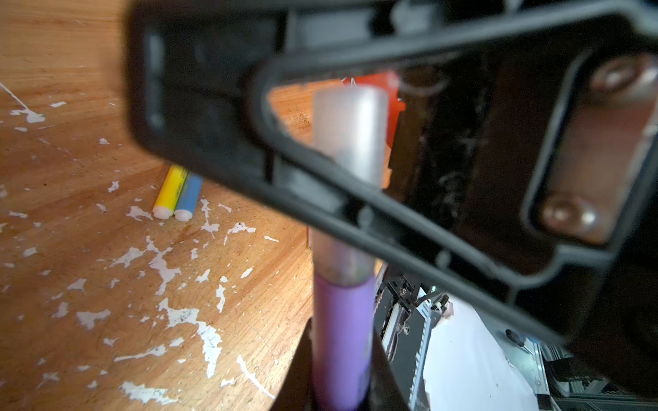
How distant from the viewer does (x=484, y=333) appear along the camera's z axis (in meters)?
0.501

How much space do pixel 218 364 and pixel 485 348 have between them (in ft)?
1.715

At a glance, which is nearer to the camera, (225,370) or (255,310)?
(225,370)

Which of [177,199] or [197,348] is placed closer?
[197,348]

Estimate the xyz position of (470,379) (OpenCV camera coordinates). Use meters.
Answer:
(0.237, 0.298, 0.404)

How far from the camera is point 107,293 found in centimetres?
17.4

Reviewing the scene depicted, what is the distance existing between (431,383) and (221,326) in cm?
31.5

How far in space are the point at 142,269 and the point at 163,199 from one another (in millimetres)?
59

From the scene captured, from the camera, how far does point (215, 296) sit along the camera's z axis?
217 mm

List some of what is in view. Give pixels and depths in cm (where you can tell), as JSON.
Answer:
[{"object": "small frosted-clear plastic pen cap", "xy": [350, 131]}, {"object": "white paint flecks", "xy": [210, 341], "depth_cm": 20.0}, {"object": "slim purple felt-tip pen", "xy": [343, 306]}, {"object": "yellow pen", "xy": [170, 190], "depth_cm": 22.1}]

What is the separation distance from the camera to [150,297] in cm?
18.8

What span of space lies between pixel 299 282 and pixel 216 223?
0.113 m

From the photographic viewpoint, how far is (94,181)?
0.648 ft

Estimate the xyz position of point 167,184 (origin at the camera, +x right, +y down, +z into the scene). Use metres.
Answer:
(-0.162, -0.012, 0.224)

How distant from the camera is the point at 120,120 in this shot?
23.1 centimetres

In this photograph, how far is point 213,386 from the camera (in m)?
0.189

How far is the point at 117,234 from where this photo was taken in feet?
0.630

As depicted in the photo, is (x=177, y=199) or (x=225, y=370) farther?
(x=177, y=199)
